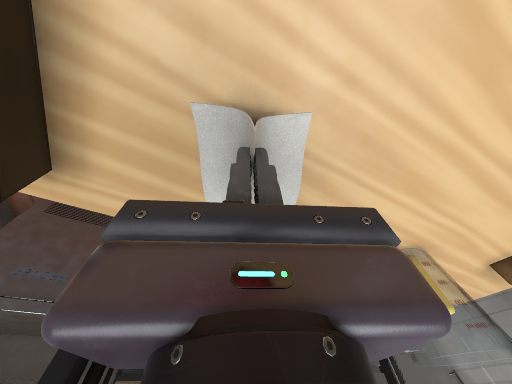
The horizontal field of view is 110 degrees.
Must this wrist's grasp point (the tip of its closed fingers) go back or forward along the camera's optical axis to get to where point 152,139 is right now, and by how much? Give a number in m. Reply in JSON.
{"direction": "forward", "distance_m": 0.024}

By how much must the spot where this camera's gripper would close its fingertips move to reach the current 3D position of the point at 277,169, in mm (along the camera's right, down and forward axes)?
(29, 5, 46)

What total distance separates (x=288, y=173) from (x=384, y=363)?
7.036ft

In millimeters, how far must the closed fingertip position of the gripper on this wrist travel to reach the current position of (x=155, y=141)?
106

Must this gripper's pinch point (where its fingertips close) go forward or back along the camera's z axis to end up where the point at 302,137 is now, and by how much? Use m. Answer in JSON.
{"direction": "forward", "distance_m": 0.026}

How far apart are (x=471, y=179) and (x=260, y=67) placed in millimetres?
300

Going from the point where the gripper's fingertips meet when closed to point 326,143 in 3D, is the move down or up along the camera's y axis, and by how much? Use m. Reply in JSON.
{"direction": "up", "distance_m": 0.021}

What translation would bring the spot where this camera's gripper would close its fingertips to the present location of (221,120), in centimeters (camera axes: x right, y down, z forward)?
(-2.9, -3.7, 1.0)

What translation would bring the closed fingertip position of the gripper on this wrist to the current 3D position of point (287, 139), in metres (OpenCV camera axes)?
(0.037, -0.024, 0.026)

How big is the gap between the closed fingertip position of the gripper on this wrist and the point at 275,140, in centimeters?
3.9

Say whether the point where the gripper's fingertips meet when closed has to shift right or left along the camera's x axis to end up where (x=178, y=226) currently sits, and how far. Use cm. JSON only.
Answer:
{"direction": "left", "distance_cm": 2.5}

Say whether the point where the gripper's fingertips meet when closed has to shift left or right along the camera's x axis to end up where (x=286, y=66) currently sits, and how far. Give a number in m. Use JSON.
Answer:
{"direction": "right", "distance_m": 0.029}

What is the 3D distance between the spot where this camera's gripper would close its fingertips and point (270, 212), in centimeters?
9.4

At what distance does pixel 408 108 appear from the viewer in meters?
0.173

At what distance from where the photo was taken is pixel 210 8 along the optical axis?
0.414ft

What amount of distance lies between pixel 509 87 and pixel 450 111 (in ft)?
0.150

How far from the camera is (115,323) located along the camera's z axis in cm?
4.3

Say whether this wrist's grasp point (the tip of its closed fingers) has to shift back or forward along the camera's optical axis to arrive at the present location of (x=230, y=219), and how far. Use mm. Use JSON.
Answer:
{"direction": "back", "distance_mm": 90}

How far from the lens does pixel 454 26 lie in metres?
0.136

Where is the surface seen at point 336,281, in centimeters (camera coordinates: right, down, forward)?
(2.4, 2.7, 5.4)
